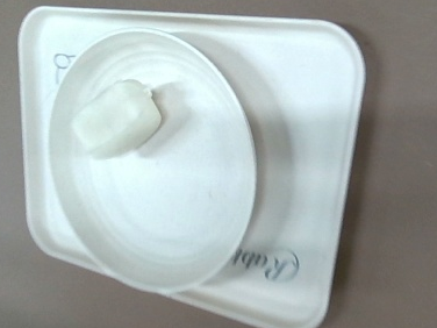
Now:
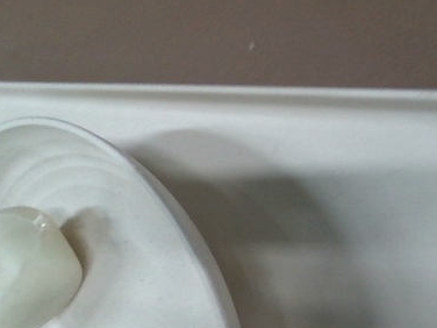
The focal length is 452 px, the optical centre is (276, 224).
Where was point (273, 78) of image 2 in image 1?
[233, 9]
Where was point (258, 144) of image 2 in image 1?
[225, 49]
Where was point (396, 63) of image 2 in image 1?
[300, 1]
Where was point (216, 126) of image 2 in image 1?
[201, 38]
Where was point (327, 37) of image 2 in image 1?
out of view
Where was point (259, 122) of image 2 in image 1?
[226, 36]
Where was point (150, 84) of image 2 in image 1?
[159, 11]
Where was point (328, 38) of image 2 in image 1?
out of view
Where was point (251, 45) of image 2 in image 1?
out of view
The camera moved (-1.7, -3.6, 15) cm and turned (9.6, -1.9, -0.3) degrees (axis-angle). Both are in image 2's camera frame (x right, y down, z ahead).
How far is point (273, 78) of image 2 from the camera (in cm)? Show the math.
In image 1: (233, 9)
Lens distortion: small
Corrected for the turn = (233, 9) rotated by (-9.6, 1.9, 0.3) degrees = (251, 96)
Disparity in x = 251 - 273 = -22 px
Pixels from centre = 251 - 276 = -25 px
Depth = (focal length × move right - pixels from centre × move ahead) / disparity = (452 × (-1.7) - (-25) × 15) / (-22) = (-768.4 - (-375)) / (-22) = -393.4 / (-22) = 17.9 cm
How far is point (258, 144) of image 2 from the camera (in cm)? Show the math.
In image 1: (225, 49)
Lens distortion: small
Corrected for the turn = (225, 49) rotated by (-9.6, 1.9, 0.3) degrees = (243, 132)
Disparity in x = 243 - 258 = -15 px
Pixels from centre = 243 - 276 = -33 px
Depth = (focal length × move right - pixels from centre × move ahead) / disparity = (452 × (-1.7) - (-33) × 15) / (-15) = (-768.4 - (-495)) / (-15) = -273.4 / (-15) = 18.2 cm
